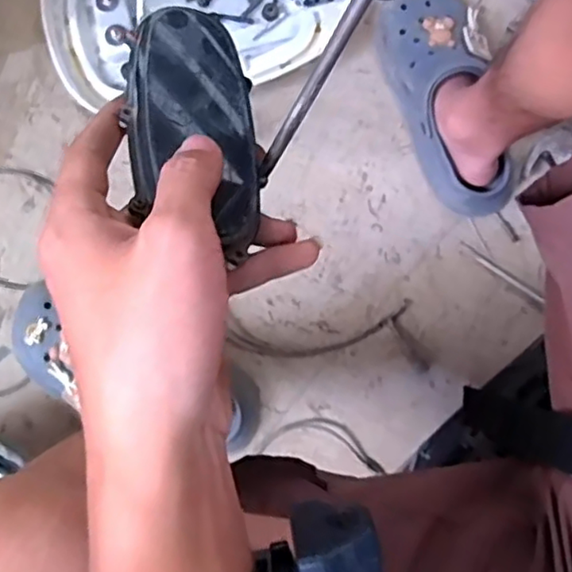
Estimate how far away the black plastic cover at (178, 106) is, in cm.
26.9
